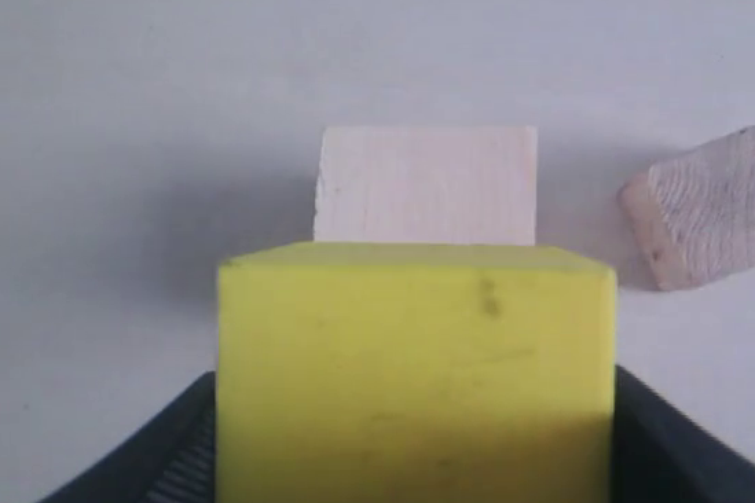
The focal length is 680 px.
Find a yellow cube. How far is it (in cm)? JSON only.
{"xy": [416, 393], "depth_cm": 9.2}
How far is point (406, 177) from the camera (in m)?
0.244
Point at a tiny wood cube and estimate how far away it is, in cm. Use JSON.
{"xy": [718, 209], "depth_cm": 25.7}
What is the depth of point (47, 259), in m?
0.347
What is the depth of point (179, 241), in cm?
33.9
